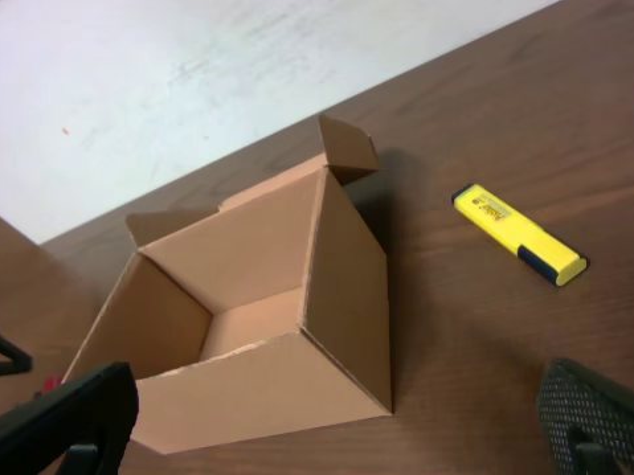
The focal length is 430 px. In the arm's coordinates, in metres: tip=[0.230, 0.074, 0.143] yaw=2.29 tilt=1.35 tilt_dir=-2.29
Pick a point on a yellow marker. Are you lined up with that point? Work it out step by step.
Yellow marker: pixel (555, 261)
Spot straight below the gripper: below the image
Gap right in the image ≈ 0.068 m
Gap up in the image ≈ 0.133 m
Image right, in the arm's axes = (cos(yaw), sin(yaw)) = (cos(2.29), sin(2.29)) = (-0.659, 0.752)
Image up, in the arm's axes = (-sin(yaw), cos(yaw)) = (-0.752, -0.659)
Move = gap right · image right + gap up · image up = 0.068 · (-0.659, 0.752) + 0.133 · (-0.752, -0.659) = (-0.145, -0.037) m
Target = tip + move = (0.230, 0.074) + (-0.145, -0.037) = (0.085, 0.037) m
Distance to move = √((-0.145)² + (-0.037)²) = 0.150 m
Lined up (within 0.02 m)? 0.150 ≥ 0.02, so no
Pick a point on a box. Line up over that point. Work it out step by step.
Box: pixel (244, 320)
Spot straight below the gripper: below the image
Gap right in the image ≈ -0.184 m
Gap up in the image ≈ 0.203 m
Image right, in the arm's axes = (cos(yaw), sin(yaw)) = (cos(2.29), sin(2.29)) = (-0.659, 0.752)
Image up, in the arm's axes = (-sin(yaw), cos(yaw)) = (-0.752, -0.659)
Move = gap right · image right + gap up · image up = -0.184 · (-0.659, 0.752) + 0.203 · (-0.752, -0.659) = (-0.031, -0.272) m
Target = tip + move = (0.230, 0.074) + (-0.031, -0.272) = (0.199, -0.198) m
Distance to move = √((-0.031)² + (-0.272)²) = 0.274 m
Lined up before moving (within 0.02 m)? 0.274 ≥ 0.02, so no
